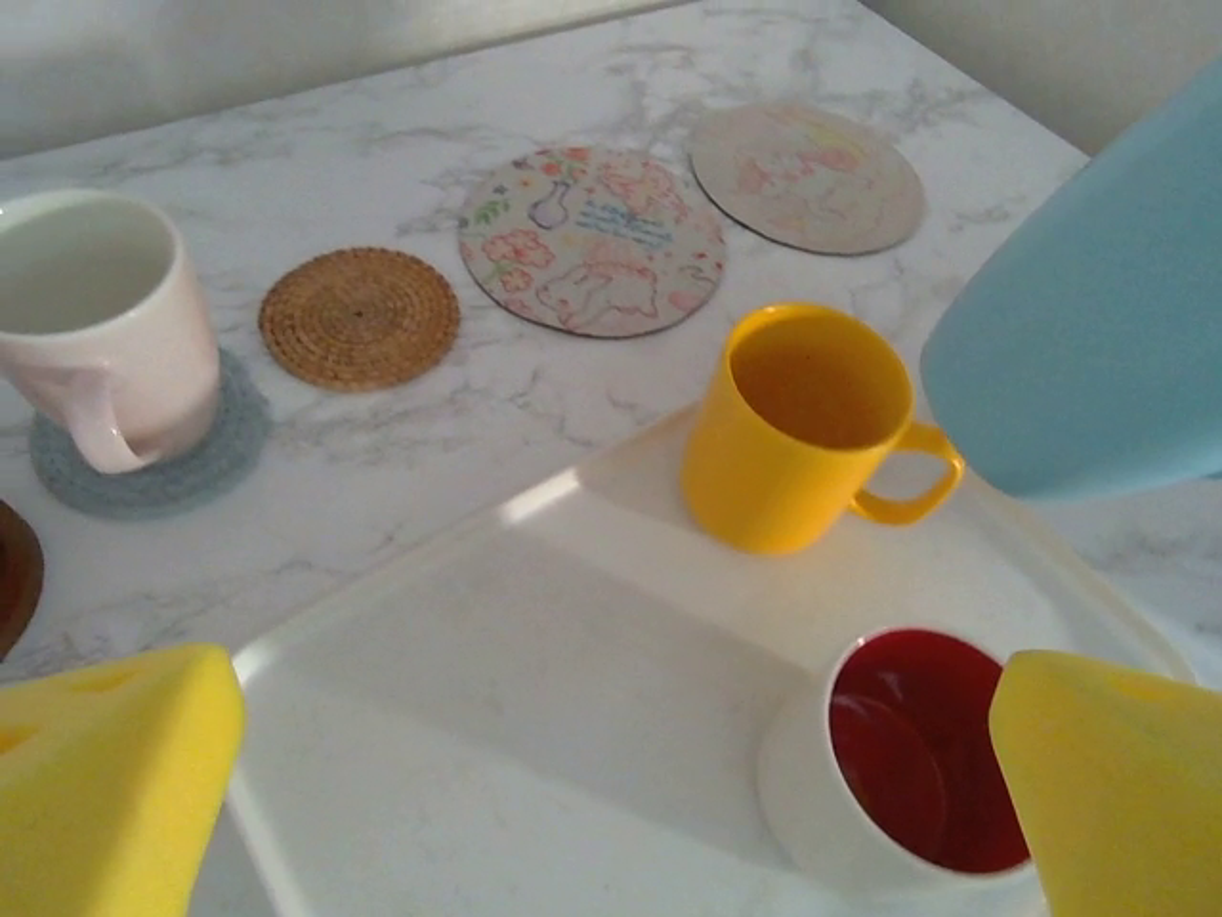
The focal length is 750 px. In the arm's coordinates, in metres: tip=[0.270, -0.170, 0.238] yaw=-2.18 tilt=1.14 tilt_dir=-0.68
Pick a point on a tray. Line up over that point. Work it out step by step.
Tray: at (537, 669)
Where the gripper would land: (530, 881)
Gap right in the picture ≈ -0.003 m
Gap up in the picture ≈ 0.081 m
Picture right, in the arm's axes = (cos(yaw), sin(yaw)) = (cos(-2.18), sin(-2.18)) = (-0.572, -0.820)
Picture up, in the arm's axes = (-sin(yaw), cos(yaw)) = (0.820, -0.572)
Move = gap right × picture right + gap up × picture up = -0.003 × (-0.572, -0.820) + 0.081 × (0.820, -0.572) = (0.068, -0.044) m
Target = tip + move = (0.270, -0.170) + (0.068, -0.044) = (0.338, -0.214) m
Length of the move = √(0.068² + (-0.044)²) = 0.081 m
Lined up before the move (within 0.02 m)? 0.081 ≥ 0.02, so no
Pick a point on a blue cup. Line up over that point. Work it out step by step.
Blue cup: at (1089, 325)
Where the gripper would land: (530, 881)
Gap right in the picture ≈ 0.108 m
Gap up in the picture ≈ 0.090 m
Picture right, in the arm's axes = (cos(yaw), sin(yaw)) = (cos(-2.18), sin(-2.18)) = (-0.572, -0.820)
Picture up, in the arm's axes = (-sin(yaw), cos(yaw)) = (0.820, -0.572)
Move = gap right × picture right + gap up × picture up = 0.108 × (-0.572, -0.820) + 0.090 × (0.820, -0.572) = (0.012, -0.140) m
Target = tip + move = (0.270, -0.170) + (0.012, -0.140) = (0.282, -0.310) m
Length of the move = √(0.012² + (-0.140)²) = 0.141 m
Lined up before the move (within 0.02 m)? 0.141 ≥ 0.02, so no
